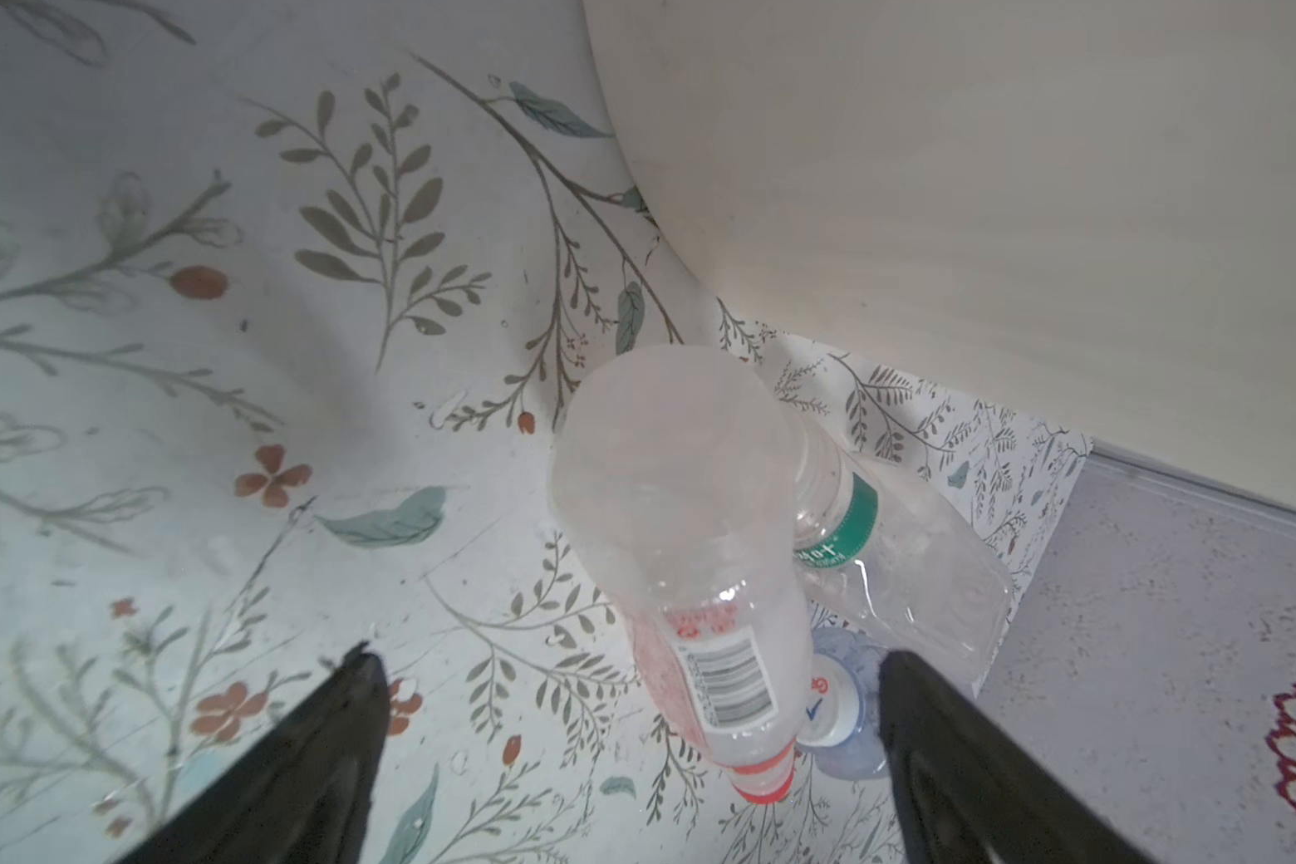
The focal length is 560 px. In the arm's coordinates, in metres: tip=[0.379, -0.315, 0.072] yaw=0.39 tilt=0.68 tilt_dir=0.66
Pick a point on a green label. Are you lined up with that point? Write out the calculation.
Green label: pixel (838, 547)
Where the gripper would land if it went straight down: (469, 508)
Gap right in the picture ≈ 0.111 m
Gap up in the picture ≈ -0.036 m
Picture right, in the arm's axes = (cos(yaw), sin(yaw)) = (cos(0.39), sin(0.39)) = (0.925, 0.380)
Picture up, in the arm's axes = (-sin(yaw), cos(yaw)) = (-0.380, 0.925)
Move = gap right × picture right + gap up × picture up = 0.111 × (0.925, 0.380) + (-0.036) × (-0.380, 0.925) = (0.116, 0.009) m
Goal = tip + move = (0.379, -0.315) + (0.116, 0.009) = (0.495, -0.306) m
Length of the move = √(0.116² + 0.009²) = 0.116 m
Lined up (within 0.02 m)? 0.116 ≥ 0.02, so no
